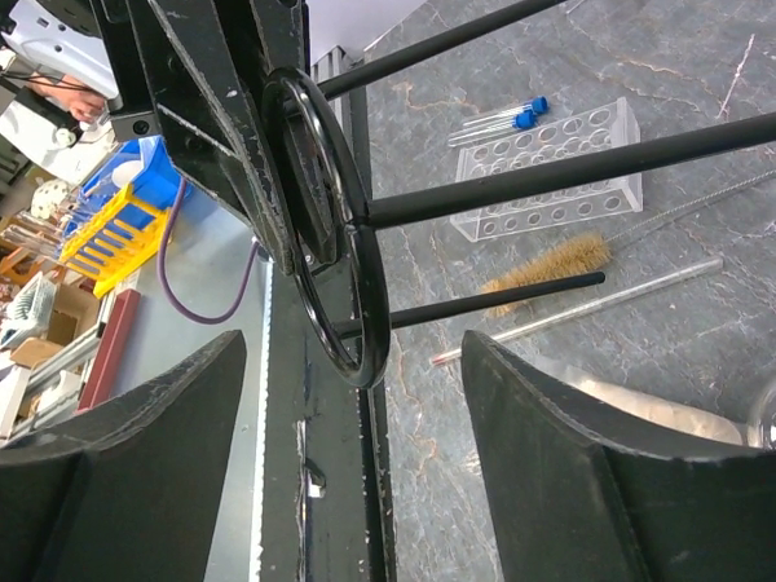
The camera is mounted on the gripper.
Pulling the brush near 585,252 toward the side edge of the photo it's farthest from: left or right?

Left.

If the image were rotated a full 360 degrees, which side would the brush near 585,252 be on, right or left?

Right.

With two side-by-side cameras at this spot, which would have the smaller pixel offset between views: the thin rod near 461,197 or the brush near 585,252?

The brush.

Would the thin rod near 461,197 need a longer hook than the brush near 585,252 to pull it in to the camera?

No.

